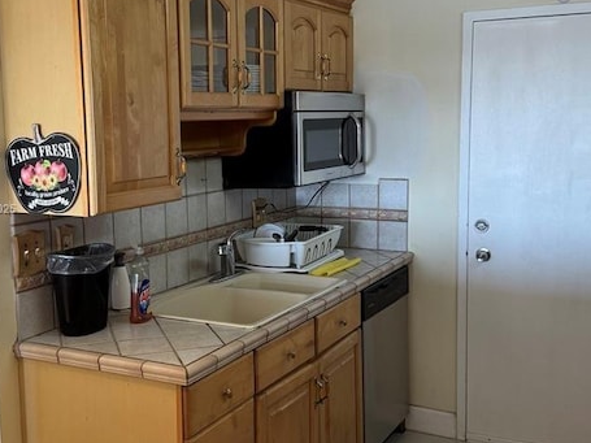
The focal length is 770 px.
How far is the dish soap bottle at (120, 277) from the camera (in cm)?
263.3
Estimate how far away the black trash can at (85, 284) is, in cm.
238.5
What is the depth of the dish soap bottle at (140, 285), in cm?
254.7
